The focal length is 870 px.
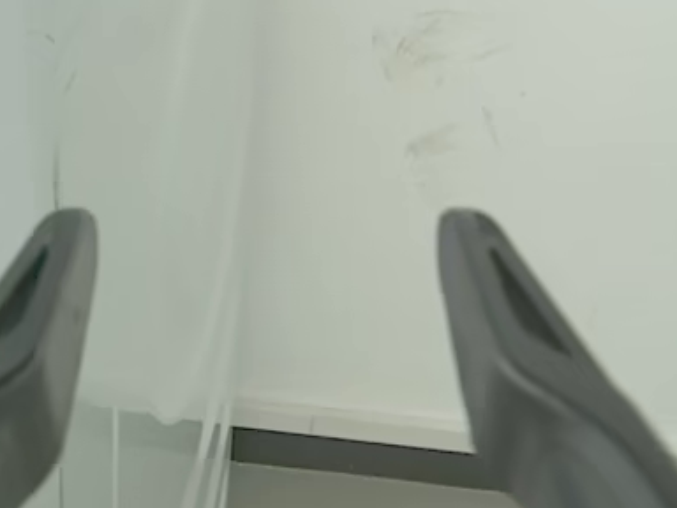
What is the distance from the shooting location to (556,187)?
0.86 m

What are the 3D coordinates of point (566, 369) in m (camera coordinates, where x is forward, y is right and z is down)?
(0.089, 0.022, 0.011)

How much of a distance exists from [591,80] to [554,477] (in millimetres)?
787

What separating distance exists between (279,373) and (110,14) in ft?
2.46

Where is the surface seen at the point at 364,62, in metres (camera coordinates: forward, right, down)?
(0.822, 0.022, -0.181)

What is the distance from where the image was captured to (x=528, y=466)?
8.9cm

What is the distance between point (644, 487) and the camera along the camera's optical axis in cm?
7.7

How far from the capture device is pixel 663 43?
805mm

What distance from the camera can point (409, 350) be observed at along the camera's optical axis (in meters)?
0.93

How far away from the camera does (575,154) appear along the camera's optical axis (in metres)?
0.85

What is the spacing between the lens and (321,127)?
84.8cm

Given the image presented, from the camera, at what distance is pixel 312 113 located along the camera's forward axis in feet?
2.76

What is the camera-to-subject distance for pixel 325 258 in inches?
35.37

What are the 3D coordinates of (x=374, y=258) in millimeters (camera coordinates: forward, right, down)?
(895, 34, 4)
